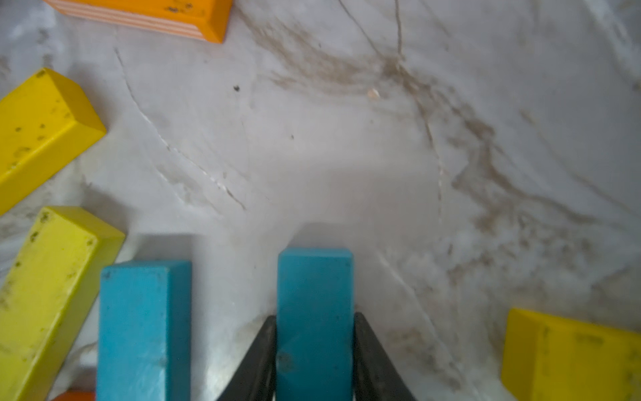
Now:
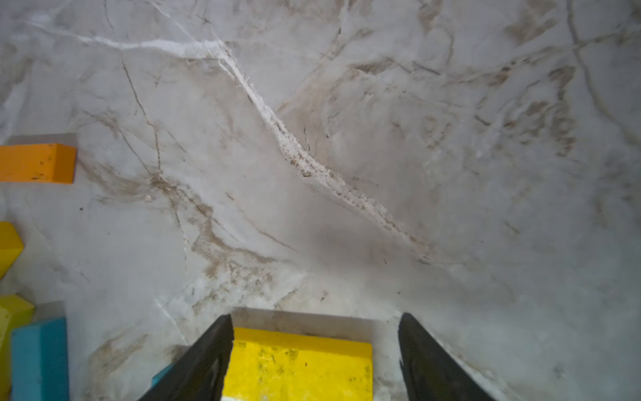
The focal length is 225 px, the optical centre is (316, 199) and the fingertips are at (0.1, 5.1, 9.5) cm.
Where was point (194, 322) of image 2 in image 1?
[449, 296]
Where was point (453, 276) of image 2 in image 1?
out of view
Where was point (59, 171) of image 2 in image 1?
[219, 11]
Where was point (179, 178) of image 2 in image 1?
[435, 74]
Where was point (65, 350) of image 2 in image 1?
[189, 314]
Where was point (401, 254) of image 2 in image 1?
out of view
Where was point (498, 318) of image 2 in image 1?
out of view
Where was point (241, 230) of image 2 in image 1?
[543, 169]
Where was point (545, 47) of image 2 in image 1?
out of view
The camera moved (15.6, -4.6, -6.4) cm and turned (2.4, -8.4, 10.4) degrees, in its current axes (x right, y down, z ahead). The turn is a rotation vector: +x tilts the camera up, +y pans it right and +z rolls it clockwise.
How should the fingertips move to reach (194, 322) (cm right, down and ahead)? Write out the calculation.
In image 1: (449, 296)
Lens distortion: small
Corrected for the turn = (449, 296) rotated by (-2.4, 8.4, -10.4) degrees = (520, 287)
Disparity in x = 520 − 194 = 326 px
Pixels from centre = 520 − 316 = 204 px
Depth = (focal length × move right − pixels from centre × move ahead) ÷ disparity = (225 × 15.6 − 204 × (-6.4)) ÷ 326 = (3510 − (-1305.6)) ÷ 326 = 4815.6 ÷ 326 = 14.8 cm
Right of the camera ≈ -8.0 cm
Down from the camera ≈ 7.6 cm
Offset = (right, down, depth) − fingertips = (-8.0, 7.6, 14.8) − (0.1, 5.1, 9.5) = (-8.1, 2.5, 5.3) cm
Is that point where the fingertips would close? no
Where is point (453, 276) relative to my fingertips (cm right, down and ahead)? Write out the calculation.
In image 1: out of view, so can't triangulate
Estimated depth ≈ 11.8 cm
Right of the camera ≈ 7.2 cm
Down from the camera ≈ 3.8 cm
Offset = (right, down, depth) − fingertips = (7.2, 3.8, 11.8) − (0.1, 5.1, 9.5) = (7.1, -1.3, 2.3) cm
Is that point where the fingertips would close? no
